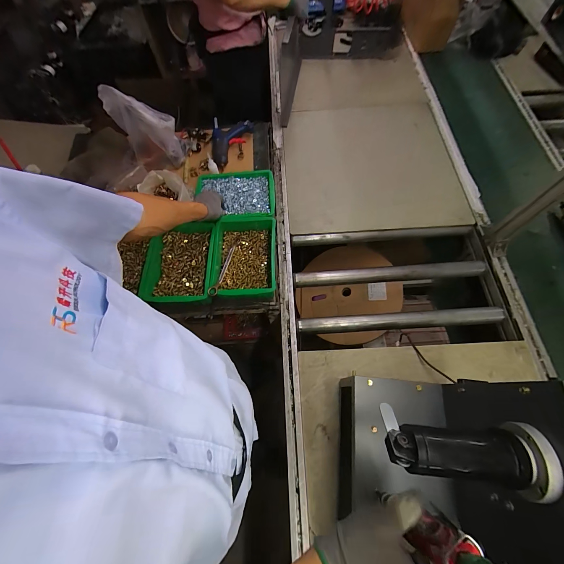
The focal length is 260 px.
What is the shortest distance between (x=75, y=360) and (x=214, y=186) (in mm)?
766

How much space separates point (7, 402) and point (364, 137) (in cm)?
128.4

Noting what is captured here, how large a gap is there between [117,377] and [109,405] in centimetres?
2.5

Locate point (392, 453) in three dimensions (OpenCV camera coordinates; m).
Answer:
(0.124, 0.193, 0.296)

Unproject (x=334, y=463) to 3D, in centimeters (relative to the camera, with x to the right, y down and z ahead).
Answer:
(13.5, 46.9, 68.0)

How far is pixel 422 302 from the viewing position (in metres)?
1.189

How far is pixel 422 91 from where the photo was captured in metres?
1.136

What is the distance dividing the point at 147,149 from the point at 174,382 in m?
0.912

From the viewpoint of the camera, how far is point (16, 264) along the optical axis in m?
0.199

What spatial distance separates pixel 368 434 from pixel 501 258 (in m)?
0.677

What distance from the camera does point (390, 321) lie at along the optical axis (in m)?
0.757

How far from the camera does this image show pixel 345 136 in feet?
3.659

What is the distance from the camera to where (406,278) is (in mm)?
815

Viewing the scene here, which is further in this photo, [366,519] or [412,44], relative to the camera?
[412,44]

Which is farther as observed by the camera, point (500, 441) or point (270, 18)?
point (270, 18)

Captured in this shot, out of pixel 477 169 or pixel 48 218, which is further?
pixel 477 169

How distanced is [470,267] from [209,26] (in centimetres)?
135.8

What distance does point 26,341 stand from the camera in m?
0.164

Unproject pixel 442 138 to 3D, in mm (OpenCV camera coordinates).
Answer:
(630, -563, 1033)

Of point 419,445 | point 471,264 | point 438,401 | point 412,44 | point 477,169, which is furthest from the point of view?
point 412,44

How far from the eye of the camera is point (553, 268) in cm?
79.3

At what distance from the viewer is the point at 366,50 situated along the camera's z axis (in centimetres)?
127.2

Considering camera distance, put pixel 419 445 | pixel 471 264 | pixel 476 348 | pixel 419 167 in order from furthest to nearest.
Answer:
pixel 419 167, pixel 471 264, pixel 476 348, pixel 419 445
